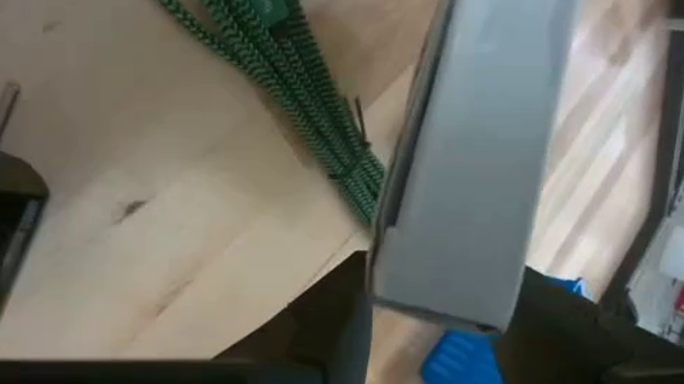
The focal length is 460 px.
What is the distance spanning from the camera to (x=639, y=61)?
1.380 feet

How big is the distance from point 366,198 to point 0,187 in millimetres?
125

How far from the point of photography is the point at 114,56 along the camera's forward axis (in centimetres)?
12.2

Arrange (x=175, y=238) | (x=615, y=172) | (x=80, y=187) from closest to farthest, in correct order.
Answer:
(x=80, y=187) < (x=175, y=238) < (x=615, y=172)

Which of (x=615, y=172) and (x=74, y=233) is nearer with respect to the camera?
(x=74, y=233)

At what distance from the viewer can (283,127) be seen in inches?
6.48

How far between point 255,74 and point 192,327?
8.9 cm

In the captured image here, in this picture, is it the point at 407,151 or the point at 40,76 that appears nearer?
the point at 407,151

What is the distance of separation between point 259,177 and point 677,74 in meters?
0.54

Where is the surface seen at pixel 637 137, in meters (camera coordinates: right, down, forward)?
(0.341, -0.063, 0.498)

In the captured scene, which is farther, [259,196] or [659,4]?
[659,4]

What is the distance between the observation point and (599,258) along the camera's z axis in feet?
1.78

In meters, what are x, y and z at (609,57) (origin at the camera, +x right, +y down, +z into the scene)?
(0.224, -0.113, 0.364)

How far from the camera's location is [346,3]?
6.55 inches

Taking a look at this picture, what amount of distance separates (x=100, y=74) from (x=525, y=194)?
0.11 m

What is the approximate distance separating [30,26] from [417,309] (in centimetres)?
10.7

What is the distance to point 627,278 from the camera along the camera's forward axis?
59.6cm

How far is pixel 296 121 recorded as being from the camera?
0.531 feet

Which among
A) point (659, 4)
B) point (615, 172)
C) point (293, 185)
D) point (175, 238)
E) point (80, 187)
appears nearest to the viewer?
point (80, 187)

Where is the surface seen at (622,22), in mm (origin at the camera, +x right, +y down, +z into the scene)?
(233, -142, 359)

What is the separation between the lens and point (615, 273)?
613mm

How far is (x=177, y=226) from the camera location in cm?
14.9
